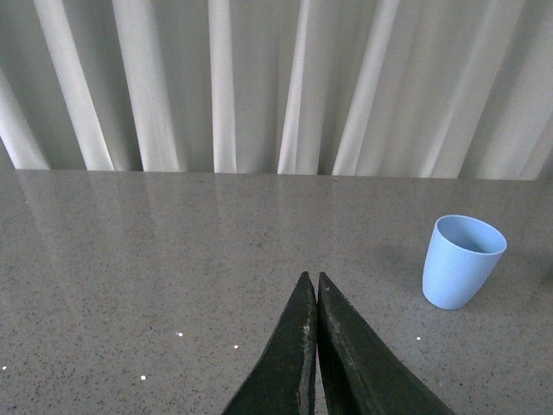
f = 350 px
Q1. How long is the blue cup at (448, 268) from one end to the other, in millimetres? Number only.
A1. 116

